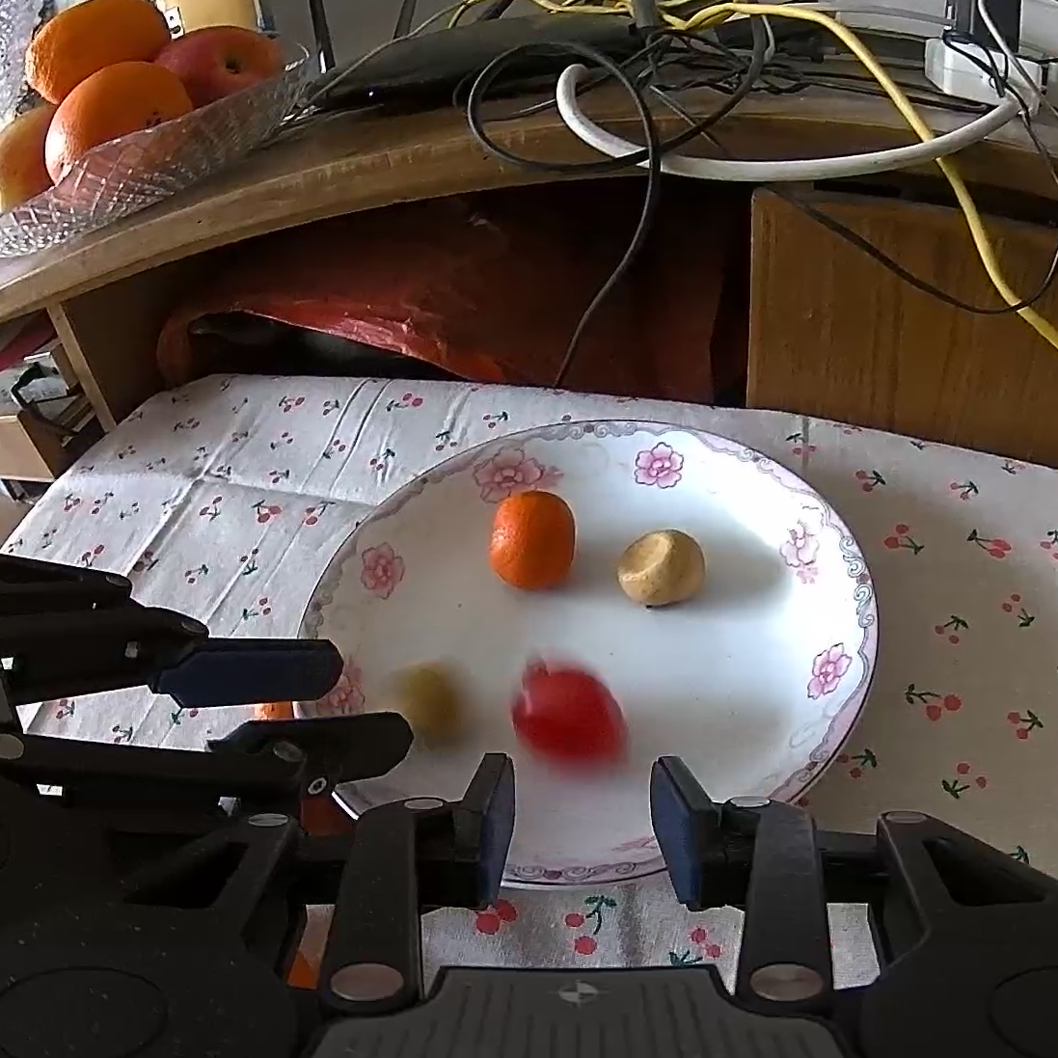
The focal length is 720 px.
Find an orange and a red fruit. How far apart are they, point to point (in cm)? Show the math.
Orange: at (532, 522), depth ≈ 23.8 cm
Red fruit: at (565, 713), depth ≈ 20.1 cm
Difference in the image plane ≈ 5.9 cm
Depth difference = 23.8 - 20.1 = 3.7 cm
Straight-line distance = √(difference in the image plane² + depth difference²) = √(5.9² + 3.7²) = 7.0 cm
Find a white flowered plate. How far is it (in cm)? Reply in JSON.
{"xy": [747, 678], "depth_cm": 21.9}
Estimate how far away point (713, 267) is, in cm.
41.6
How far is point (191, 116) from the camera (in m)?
0.23
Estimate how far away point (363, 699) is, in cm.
22.3
